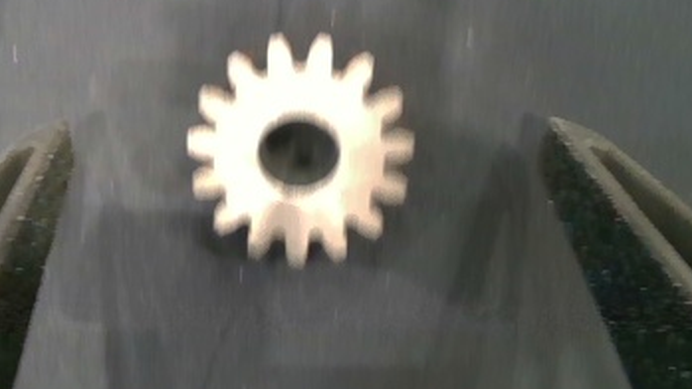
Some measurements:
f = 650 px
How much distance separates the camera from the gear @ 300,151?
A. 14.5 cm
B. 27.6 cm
A

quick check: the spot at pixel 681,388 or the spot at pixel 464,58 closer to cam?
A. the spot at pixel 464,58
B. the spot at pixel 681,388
B

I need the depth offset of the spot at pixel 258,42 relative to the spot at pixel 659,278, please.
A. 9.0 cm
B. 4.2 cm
B

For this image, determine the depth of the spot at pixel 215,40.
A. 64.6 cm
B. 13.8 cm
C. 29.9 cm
B

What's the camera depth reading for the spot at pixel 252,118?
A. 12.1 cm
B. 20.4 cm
A

